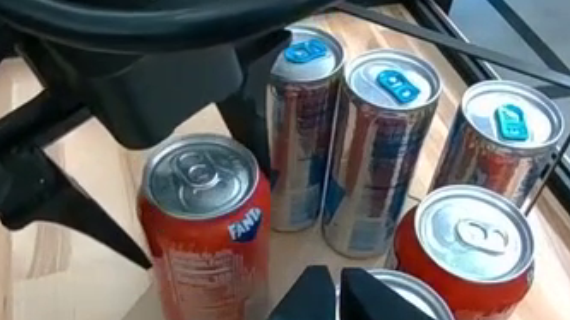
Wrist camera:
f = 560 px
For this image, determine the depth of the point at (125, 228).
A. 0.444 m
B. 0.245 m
A.
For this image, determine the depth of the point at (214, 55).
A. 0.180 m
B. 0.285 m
A.
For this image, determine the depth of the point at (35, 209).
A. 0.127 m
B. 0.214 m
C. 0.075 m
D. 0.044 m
B.
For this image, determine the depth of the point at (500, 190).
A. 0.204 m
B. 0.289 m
B.
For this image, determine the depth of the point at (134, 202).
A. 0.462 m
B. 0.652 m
A.
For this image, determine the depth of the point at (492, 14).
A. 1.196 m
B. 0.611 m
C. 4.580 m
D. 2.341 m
D.
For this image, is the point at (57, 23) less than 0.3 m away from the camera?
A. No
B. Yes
B.
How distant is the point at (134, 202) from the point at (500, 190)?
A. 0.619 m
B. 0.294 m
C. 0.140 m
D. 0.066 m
B.
